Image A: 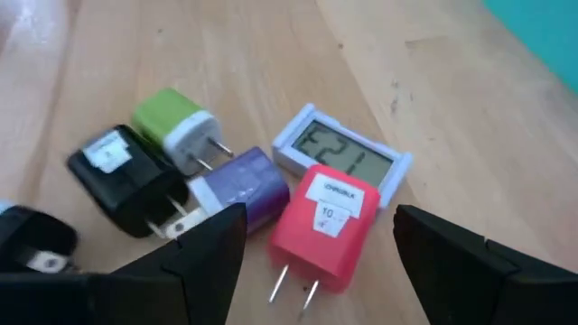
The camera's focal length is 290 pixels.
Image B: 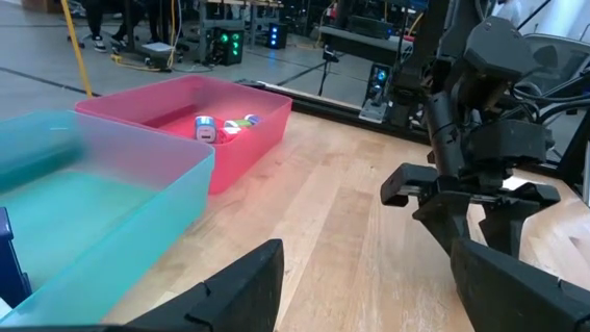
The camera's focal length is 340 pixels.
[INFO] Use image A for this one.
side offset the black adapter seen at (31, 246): 10.9 centimeters to the left
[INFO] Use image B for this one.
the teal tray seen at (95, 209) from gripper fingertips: 33.8 centimeters
